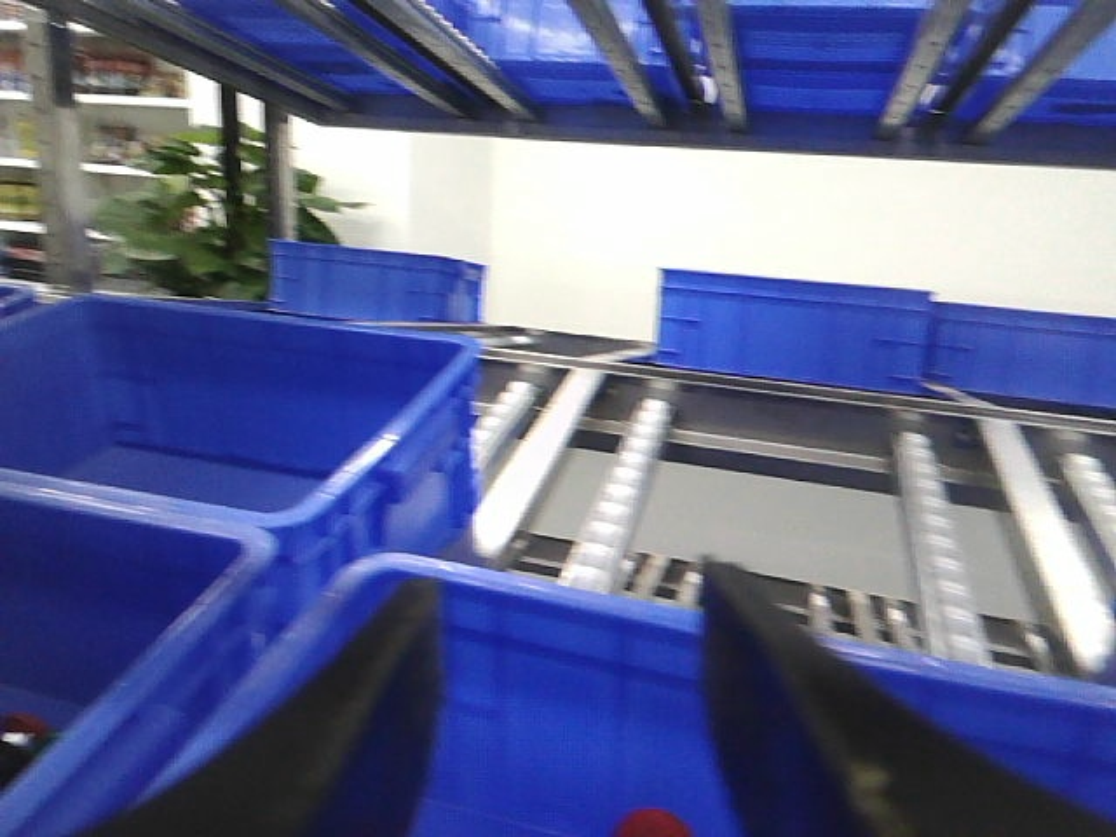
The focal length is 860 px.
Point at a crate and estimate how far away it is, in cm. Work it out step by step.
Location: (323, 279)
Endpoints: (273, 275), (479, 296)
Span in pixels = √((479 − 273)² + (296 − 275)²) = 207 px
Physical span ≈ 46.4 cm
Distance = focal length × physical span / span in pixels = 860 × 46.4 / 207 = 192.8 cm
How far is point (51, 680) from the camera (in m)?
0.561
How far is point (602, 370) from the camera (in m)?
1.114
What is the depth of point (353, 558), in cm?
56.3
